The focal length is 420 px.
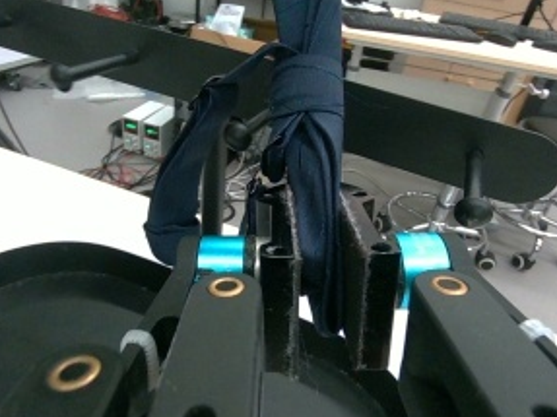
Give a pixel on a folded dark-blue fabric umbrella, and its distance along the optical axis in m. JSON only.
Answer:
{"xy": [309, 148], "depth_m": 0.094}

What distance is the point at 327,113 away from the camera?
92 millimetres

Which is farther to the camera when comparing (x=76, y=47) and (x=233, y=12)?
(x=233, y=12)

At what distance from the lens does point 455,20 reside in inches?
55.84

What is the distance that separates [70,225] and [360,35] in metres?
1.042

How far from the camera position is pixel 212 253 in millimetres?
82

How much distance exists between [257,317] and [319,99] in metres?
0.050

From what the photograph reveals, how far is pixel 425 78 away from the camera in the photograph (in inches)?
82.80

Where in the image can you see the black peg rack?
[264,97]

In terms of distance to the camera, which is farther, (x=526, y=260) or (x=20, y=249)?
(x=526, y=260)

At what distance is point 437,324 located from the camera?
6.1cm

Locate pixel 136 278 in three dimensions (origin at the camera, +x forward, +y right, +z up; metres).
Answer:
(0.294, -0.100, -0.049)

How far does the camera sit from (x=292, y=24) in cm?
9.1

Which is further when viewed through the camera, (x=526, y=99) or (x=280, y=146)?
(x=526, y=99)

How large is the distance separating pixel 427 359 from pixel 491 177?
0.094 metres

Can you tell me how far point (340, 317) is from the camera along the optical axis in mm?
94

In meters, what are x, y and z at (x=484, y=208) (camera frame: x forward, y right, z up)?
(0.090, 0.043, 0.000)

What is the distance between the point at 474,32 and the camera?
1356 millimetres

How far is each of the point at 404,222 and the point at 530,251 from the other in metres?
0.479
